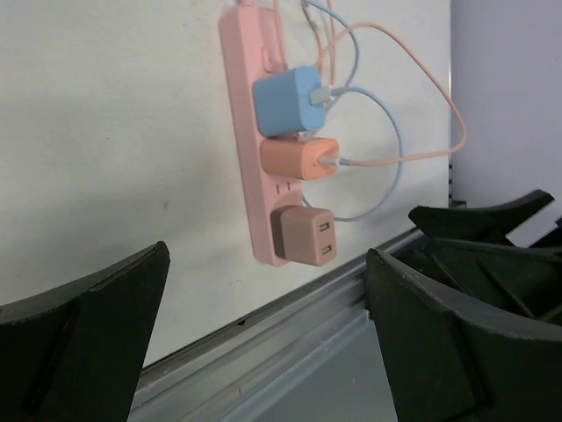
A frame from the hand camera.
Question: How far is the blue charger at <285, 112> from my fingertips? In centimeters, please. Leave out the unit.
Answer: 12.6

